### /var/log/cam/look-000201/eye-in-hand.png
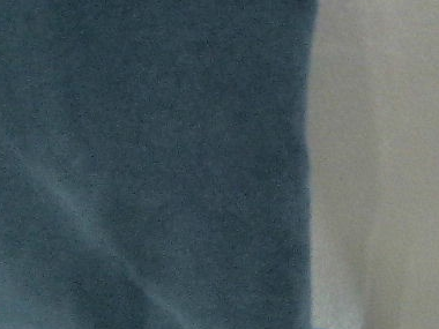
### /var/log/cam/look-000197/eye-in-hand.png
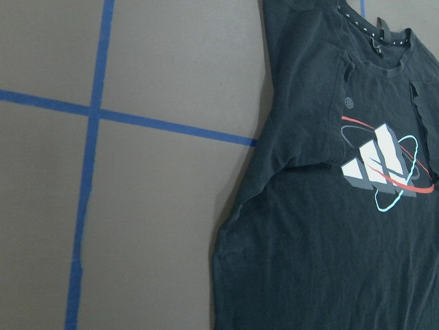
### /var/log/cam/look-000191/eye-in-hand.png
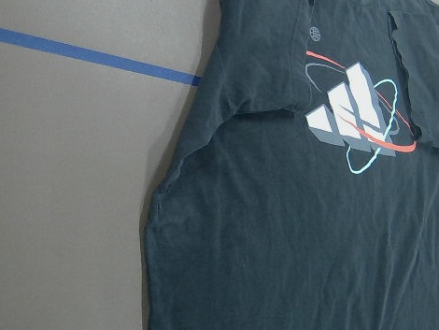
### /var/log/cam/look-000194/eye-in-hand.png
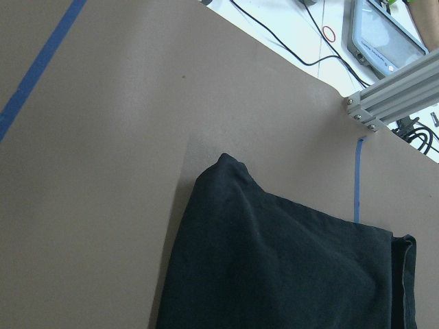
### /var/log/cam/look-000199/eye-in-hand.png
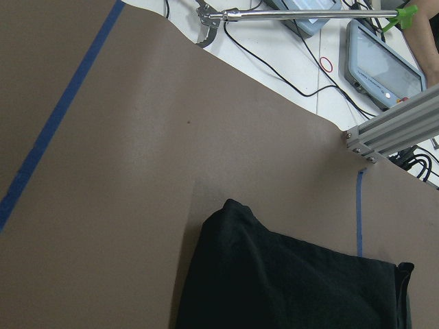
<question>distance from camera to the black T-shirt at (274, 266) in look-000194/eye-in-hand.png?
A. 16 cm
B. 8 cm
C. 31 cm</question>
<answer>C</answer>
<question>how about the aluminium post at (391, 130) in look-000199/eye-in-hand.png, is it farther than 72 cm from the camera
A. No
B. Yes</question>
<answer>A</answer>
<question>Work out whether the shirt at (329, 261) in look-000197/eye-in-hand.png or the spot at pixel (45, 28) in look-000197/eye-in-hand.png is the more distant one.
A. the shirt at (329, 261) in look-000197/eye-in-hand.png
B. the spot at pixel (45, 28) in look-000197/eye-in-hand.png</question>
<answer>A</answer>
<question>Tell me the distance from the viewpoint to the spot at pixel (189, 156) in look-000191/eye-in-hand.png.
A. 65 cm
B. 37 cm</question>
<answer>B</answer>
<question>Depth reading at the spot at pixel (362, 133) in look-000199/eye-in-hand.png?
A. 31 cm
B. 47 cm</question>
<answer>B</answer>
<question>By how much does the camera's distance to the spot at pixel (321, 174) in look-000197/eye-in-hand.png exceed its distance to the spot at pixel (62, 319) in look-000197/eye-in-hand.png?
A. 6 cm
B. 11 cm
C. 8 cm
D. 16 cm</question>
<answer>D</answer>
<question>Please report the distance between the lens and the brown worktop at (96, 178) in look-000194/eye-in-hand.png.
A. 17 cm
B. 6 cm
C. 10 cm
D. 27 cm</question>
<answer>D</answer>
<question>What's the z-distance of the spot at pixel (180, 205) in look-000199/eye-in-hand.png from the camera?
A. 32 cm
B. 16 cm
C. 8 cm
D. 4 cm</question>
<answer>A</answer>
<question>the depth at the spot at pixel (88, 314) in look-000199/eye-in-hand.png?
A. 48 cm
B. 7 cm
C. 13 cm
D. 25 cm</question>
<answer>D</answer>
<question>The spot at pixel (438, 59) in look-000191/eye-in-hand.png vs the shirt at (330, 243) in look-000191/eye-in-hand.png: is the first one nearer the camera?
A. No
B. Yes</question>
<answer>A</answer>
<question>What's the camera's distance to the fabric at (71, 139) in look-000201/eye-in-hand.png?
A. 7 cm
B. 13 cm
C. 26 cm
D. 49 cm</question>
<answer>B</answer>
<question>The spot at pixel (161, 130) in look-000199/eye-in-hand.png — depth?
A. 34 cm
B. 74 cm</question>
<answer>A</answer>
